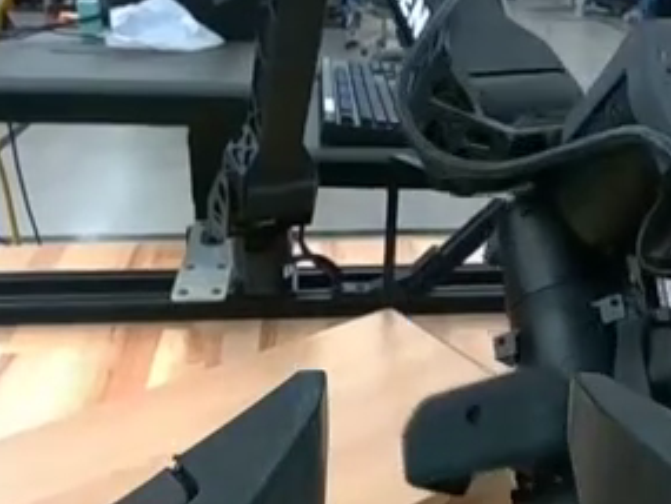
| closer: the spot at pixel (x=100, y=67) or the spot at pixel (x=396, y=429) | the spot at pixel (x=396, y=429) |
| the spot at pixel (x=455, y=27) or the spot at pixel (x=347, y=309) nearer camera | the spot at pixel (x=455, y=27) |
| Euclidean the spot at pixel (x=302, y=95)–the spot at pixel (x=347, y=309) | 22 centimeters |
| the spot at pixel (x=302, y=95) distance from viewpoint | 58 centimeters |
